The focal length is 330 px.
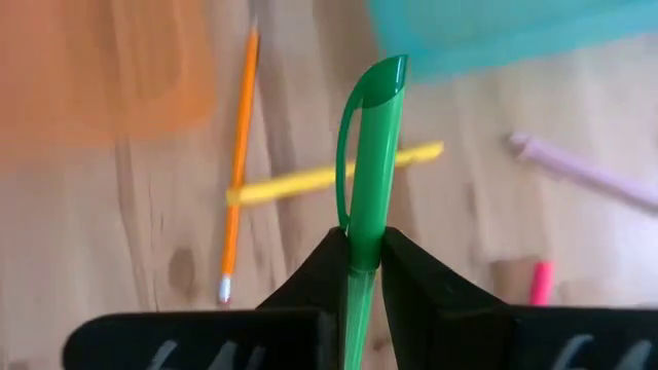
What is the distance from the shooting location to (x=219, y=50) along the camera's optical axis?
221 millimetres

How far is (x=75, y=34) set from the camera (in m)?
0.217

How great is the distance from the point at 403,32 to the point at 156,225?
208mm

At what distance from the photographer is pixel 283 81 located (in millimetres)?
222

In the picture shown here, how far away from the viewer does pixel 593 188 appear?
0.747ft

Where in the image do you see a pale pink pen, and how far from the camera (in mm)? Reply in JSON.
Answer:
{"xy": [586, 169], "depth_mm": 229}

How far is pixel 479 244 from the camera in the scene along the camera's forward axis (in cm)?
22.1

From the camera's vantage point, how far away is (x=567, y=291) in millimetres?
221

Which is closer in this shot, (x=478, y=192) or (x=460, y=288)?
(x=460, y=288)

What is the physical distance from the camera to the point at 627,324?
0.035 meters

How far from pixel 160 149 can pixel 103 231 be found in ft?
0.208

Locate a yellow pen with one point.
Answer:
(329, 177)

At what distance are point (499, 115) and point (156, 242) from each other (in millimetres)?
242

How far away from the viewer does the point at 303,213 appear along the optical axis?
0.712 feet

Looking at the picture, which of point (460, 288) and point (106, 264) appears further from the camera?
point (106, 264)

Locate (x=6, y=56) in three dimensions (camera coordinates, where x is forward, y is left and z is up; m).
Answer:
(0.214, 0.212, 0.083)

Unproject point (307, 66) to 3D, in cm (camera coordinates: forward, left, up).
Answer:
(22.4, 1.8, 8.0)

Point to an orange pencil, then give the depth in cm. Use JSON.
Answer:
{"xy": [239, 163], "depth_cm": 21.3}

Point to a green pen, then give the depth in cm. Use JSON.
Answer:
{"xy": [372, 134], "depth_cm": 9.3}

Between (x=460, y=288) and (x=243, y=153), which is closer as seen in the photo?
(x=460, y=288)

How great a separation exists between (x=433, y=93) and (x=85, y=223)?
0.243 m
